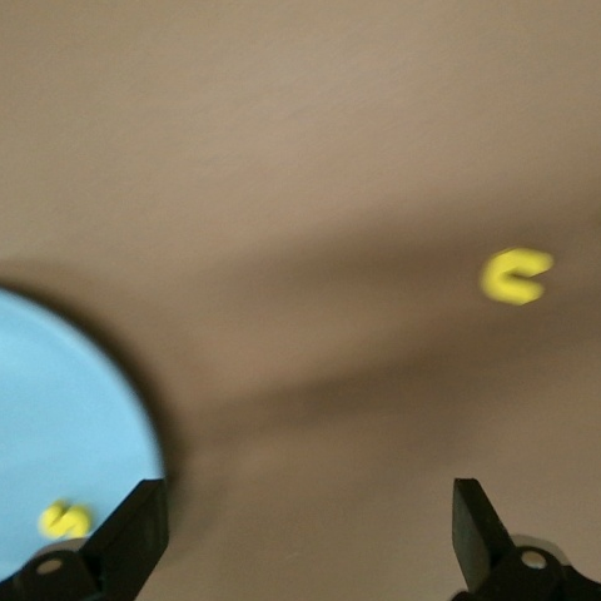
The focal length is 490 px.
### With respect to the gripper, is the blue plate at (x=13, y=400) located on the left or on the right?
Left.

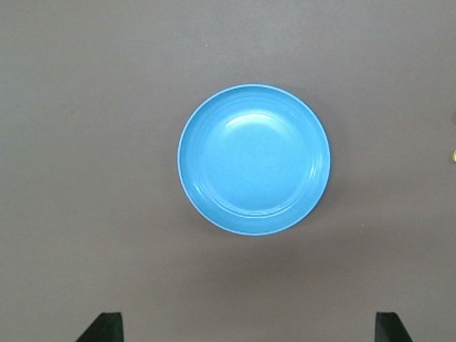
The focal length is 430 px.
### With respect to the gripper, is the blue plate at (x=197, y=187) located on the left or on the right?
Left.

